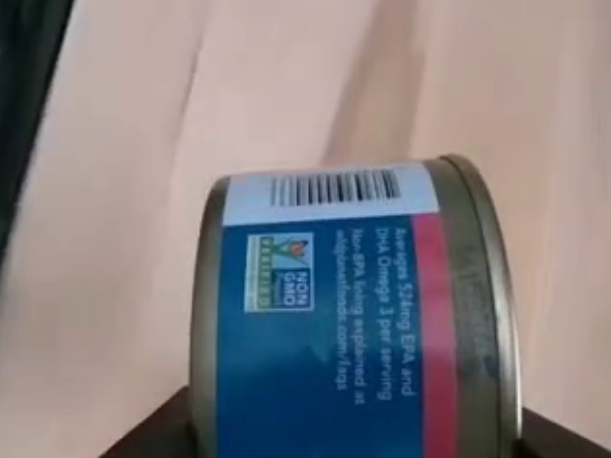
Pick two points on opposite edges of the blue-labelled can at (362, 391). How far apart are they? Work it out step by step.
Real span: about 4.3 cm
Opposite edges: (195, 404), (515, 380)
Span in the image = sqrt((515 - 195)^2 + (404 - 380)^2) = 321 px
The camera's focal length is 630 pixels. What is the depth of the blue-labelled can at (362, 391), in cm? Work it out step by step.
Distance = focal length * real span / span in the image = 630 * 4.3 / 321 = 8.4 cm
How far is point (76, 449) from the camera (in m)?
0.209
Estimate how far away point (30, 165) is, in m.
0.225
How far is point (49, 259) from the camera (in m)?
0.220
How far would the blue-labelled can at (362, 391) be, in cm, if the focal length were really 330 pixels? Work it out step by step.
Distance = focal length * real span / span in the image = 330 * 4.3 / 321 = 4.4 cm
